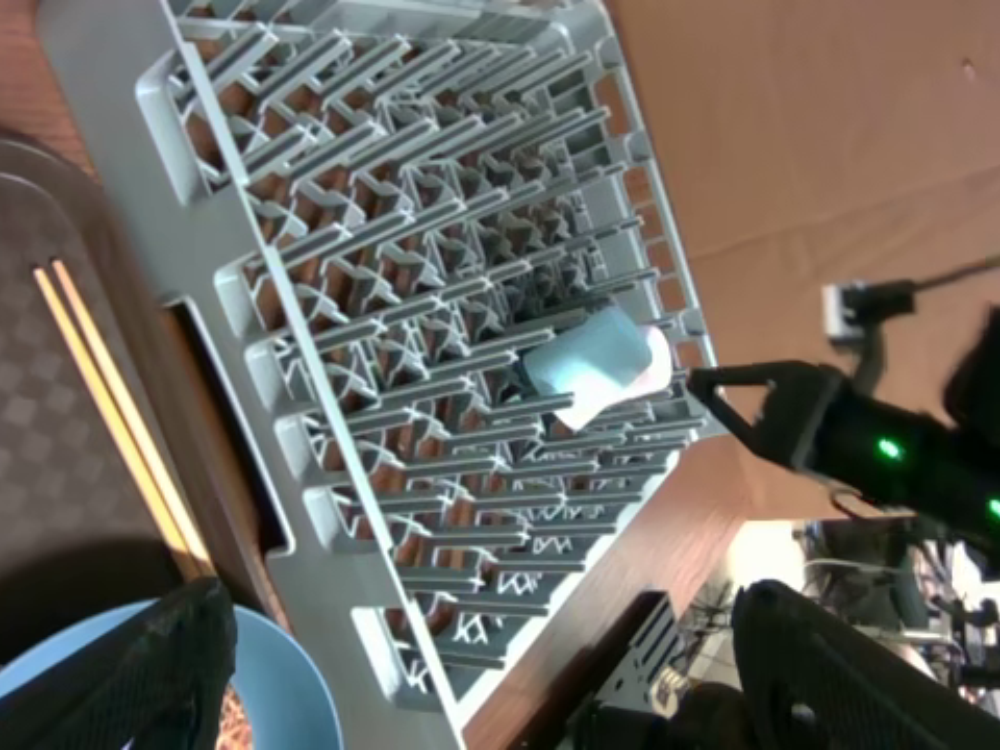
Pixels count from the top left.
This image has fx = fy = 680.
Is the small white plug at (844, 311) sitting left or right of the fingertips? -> Right.
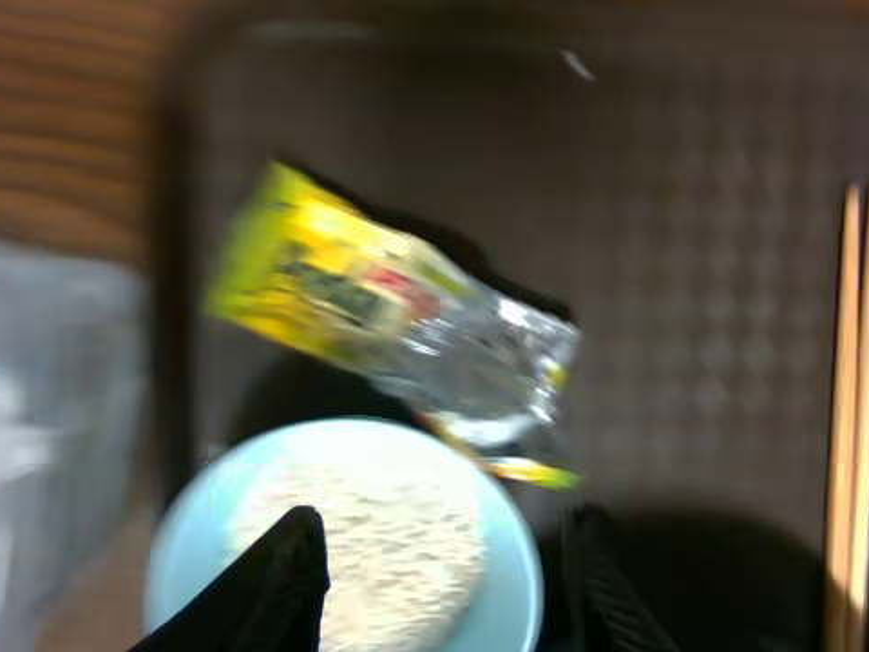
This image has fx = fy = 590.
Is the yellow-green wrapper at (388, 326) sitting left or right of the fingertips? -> Left.
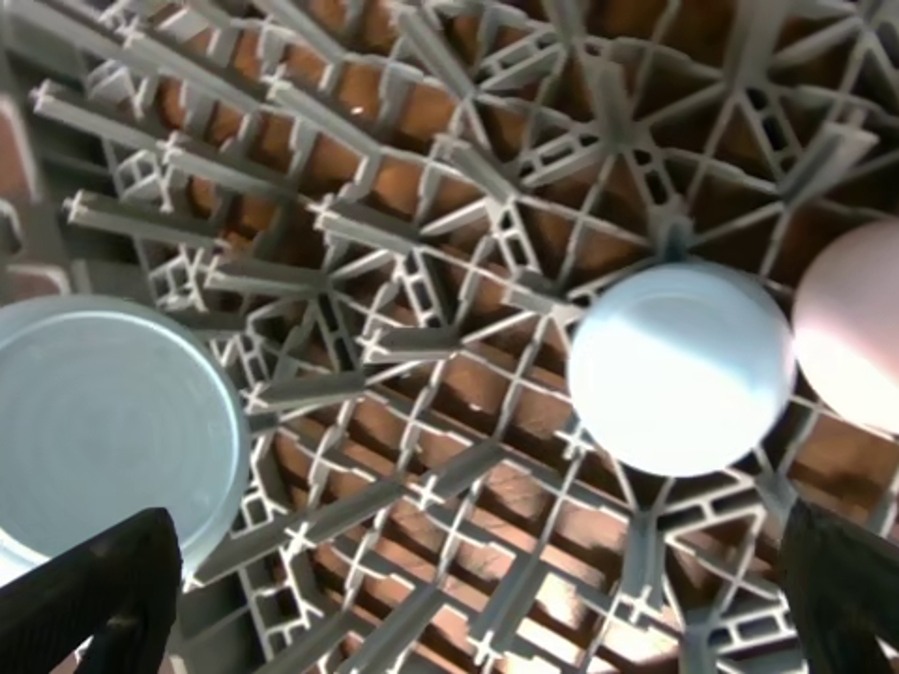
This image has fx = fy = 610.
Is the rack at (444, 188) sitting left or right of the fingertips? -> Left.
